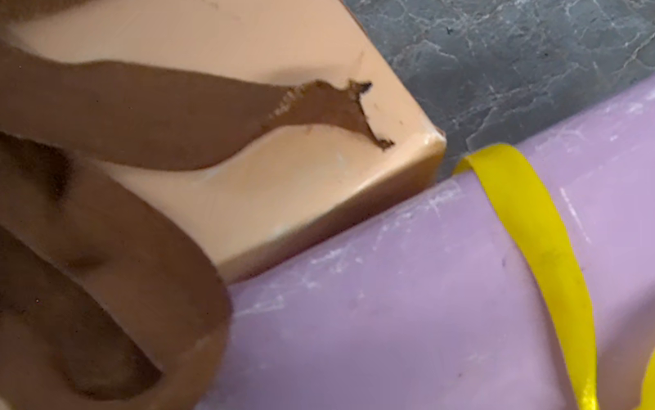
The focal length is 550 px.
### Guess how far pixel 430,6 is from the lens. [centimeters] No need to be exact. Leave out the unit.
22

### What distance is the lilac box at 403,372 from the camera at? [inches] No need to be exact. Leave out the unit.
4

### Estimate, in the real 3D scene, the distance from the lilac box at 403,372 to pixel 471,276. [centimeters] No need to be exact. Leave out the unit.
2

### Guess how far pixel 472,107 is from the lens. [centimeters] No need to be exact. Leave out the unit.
20

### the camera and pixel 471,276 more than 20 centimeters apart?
no

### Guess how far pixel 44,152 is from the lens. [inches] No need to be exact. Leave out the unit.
5

